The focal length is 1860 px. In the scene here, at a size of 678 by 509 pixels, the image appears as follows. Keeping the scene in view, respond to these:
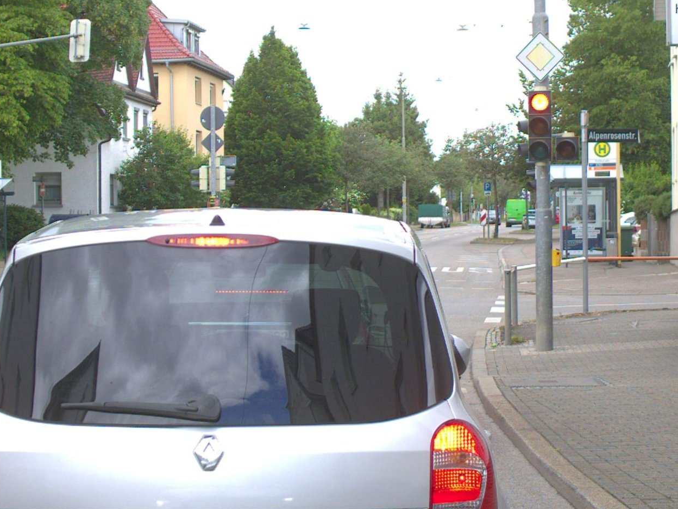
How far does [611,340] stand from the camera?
73.6ft

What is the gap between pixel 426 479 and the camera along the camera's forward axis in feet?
15.8

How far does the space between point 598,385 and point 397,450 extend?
11936 millimetres

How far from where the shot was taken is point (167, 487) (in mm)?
4726

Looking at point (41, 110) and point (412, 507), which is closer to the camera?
point (412, 507)

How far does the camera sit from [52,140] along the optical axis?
66822mm

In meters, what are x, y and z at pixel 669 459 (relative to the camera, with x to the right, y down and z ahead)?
(2.00, 1.24, 11.33)

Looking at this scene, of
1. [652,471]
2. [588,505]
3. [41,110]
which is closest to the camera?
[588,505]

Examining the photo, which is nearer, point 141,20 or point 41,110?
point 41,110

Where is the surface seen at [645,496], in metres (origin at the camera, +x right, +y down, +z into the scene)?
(1.62, 1.27, 9.86)

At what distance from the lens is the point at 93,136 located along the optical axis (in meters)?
68.8

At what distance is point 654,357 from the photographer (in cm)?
1977

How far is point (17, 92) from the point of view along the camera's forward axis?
202 feet

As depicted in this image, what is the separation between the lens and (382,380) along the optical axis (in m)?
4.85

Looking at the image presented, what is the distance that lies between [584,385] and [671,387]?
83 cm

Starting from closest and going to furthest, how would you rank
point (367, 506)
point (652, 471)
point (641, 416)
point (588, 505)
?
point (367, 506) < point (588, 505) < point (652, 471) < point (641, 416)

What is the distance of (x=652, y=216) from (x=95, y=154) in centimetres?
2883

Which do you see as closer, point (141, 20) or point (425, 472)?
point (425, 472)

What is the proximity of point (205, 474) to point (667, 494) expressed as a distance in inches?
225

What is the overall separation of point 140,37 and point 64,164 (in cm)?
1179

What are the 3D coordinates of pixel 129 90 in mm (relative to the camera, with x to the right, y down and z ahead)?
(-7743, -6020, 68762)

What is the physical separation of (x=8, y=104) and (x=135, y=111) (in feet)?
46.8

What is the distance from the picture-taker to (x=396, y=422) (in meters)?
4.79
